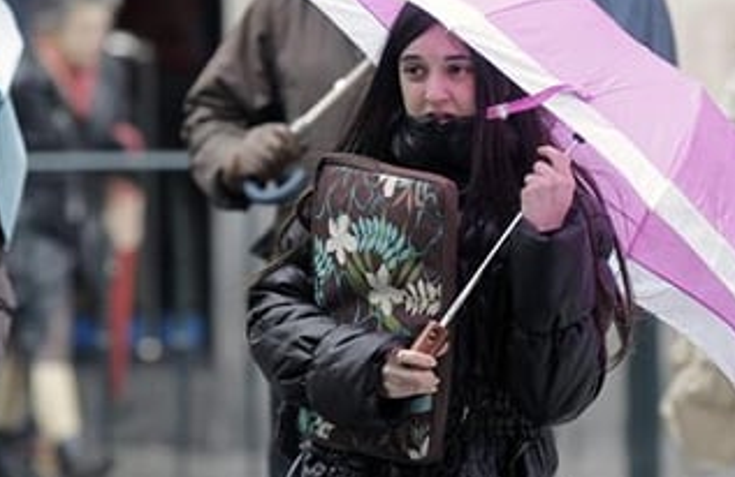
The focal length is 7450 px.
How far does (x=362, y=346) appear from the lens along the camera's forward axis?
11.3 metres

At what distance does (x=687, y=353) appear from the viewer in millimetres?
17482

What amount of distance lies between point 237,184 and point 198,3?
1441 centimetres

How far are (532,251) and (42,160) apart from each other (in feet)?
46.0

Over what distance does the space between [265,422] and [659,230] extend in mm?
13021

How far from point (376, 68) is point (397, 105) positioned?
0.27ft

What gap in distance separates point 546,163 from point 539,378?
0.33 meters

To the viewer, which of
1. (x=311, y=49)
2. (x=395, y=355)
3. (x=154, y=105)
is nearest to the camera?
(x=395, y=355)

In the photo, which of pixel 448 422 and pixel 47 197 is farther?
pixel 47 197

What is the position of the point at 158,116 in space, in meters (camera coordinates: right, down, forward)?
(-0.82, -0.48, 29.24)

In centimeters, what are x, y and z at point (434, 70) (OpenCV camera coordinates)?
(10, -26, 1149)

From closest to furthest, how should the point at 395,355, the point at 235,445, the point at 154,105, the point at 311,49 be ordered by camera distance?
1. the point at 395,355
2. the point at 311,49
3. the point at 235,445
4. the point at 154,105

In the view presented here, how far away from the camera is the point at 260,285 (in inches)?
465

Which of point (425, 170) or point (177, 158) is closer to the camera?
point (425, 170)

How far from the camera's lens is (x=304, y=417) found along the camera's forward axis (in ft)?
38.7

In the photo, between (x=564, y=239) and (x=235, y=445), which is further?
(x=235, y=445)

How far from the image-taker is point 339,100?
14789mm

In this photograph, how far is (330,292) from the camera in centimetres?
1161

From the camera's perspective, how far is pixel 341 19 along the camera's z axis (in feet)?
40.1

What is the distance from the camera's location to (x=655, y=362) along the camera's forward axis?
76.4 ft

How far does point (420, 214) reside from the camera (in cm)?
1131

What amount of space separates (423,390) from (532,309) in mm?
282

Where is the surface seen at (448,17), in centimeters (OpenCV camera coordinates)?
(12, -33, 1098)
